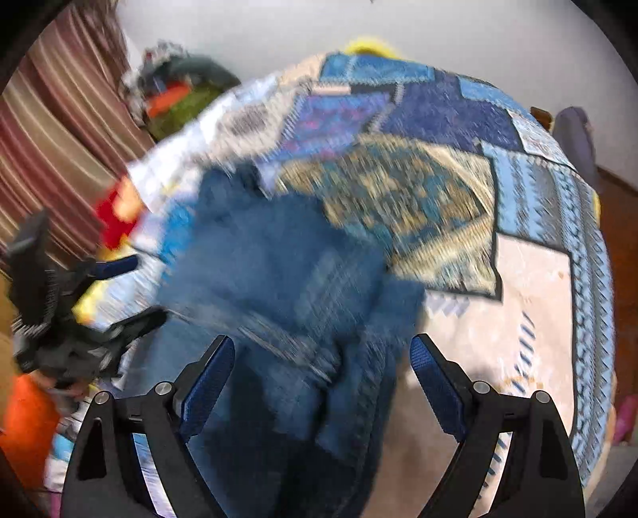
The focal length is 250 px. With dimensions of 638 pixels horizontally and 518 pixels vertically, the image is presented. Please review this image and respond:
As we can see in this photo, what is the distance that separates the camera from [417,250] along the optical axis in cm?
19.2

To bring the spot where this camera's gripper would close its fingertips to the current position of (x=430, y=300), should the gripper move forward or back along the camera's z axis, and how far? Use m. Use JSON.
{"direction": "forward", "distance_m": 0.046}

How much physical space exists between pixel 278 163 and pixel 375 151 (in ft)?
0.410

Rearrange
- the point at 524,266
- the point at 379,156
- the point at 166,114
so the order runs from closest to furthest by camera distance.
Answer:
1. the point at 524,266
2. the point at 379,156
3. the point at 166,114

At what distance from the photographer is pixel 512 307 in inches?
5.59

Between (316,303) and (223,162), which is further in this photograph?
(223,162)

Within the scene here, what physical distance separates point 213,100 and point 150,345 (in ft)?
5.554

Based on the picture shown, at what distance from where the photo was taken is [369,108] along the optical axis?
37.1 centimetres

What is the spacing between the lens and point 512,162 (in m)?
0.206

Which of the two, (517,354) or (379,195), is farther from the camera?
(379,195)

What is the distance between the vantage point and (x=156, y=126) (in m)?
1.137

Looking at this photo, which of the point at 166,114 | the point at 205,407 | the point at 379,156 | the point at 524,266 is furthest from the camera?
the point at 166,114

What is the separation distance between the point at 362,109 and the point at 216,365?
457 millimetres

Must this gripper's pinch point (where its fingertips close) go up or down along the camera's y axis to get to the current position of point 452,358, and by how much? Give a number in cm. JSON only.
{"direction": "down", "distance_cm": 2.7}

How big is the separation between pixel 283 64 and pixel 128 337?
1.539 metres

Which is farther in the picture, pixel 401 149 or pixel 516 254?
pixel 401 149

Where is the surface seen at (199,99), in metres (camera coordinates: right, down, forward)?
(-0.781, -1.081, 1.134)

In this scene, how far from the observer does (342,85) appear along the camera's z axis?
41.1 cm

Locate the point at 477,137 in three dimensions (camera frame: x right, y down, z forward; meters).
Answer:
(0.199, -0.168, 0.234)

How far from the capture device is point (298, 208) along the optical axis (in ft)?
0.580

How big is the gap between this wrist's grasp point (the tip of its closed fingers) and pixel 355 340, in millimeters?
18

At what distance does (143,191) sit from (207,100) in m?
1.152

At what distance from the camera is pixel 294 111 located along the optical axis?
425 millimetres

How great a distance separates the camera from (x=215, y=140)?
0.484 m

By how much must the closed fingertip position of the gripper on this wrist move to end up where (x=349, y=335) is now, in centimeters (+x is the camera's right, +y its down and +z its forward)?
(1.4, 0.1, 0.3)

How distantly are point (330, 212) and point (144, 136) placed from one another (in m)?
1.836

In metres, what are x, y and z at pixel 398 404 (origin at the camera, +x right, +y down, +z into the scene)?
(0.050, 0.089, 0.136)
